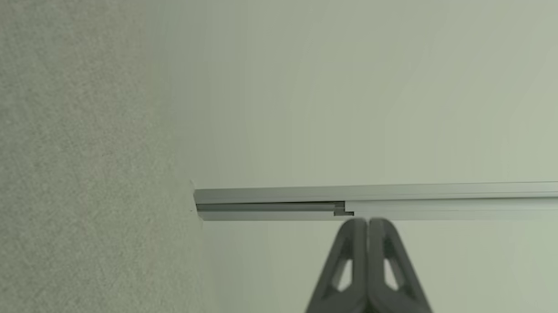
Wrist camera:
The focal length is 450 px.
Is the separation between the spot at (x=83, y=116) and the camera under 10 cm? nope
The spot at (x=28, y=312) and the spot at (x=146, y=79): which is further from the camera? spot at (x=146, y=79)
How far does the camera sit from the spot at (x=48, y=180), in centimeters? 24.9
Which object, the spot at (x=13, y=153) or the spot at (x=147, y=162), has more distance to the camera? spot at (x=147, y=162)
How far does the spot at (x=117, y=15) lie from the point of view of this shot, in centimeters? 32.7
